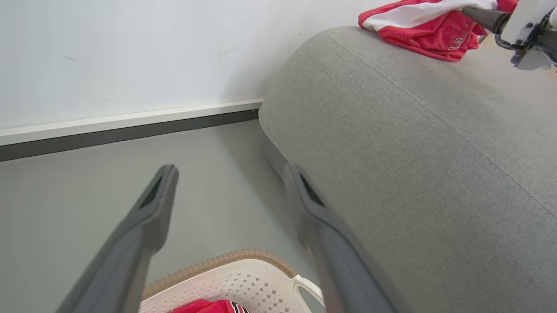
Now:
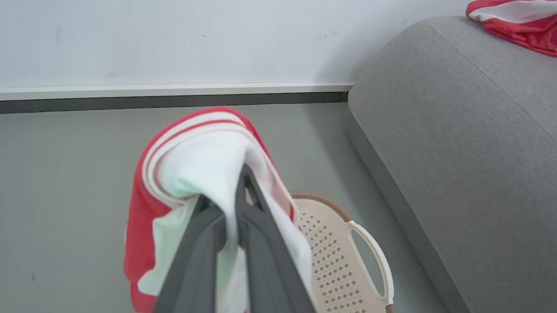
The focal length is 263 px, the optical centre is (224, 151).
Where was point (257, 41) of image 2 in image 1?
[147, 62]
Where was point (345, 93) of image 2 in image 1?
[255, 111]
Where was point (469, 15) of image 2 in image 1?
[363, 24]
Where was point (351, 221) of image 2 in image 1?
[296, 276]
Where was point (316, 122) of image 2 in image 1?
[230, 146]
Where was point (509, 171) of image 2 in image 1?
[439, 185]
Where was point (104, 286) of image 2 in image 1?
out of view
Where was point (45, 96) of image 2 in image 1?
out of view
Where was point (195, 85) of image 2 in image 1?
[73, 122]
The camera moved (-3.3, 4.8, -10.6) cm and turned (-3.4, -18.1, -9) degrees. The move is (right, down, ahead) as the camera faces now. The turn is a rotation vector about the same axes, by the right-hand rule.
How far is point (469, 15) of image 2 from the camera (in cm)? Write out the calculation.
In image 1: (363, 24)
Lens distortion: too large to triangulate
Depth by eye ≈ 43.7 cm
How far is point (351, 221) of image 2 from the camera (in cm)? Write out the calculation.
In image 1: (296, 276)
Lens distortion: small
Corrected for the turn = (296, 276) rotated by (3.4, 18.1, 9) degrees = (370, 290)
Disparity in y = 290 − 221 = 69 px
Pixels from centre = 290 − 151 = 139 px
Depth = (focal length × move down − pixels from centre × move ahead) ÷ disparity = (263 × 4.8 − 139 × (-10.6)) ÷ 69 = (1262.4 − (-1473.4)) ÷ 69 = 2735.8 ÷ 69 = 39.6 cm
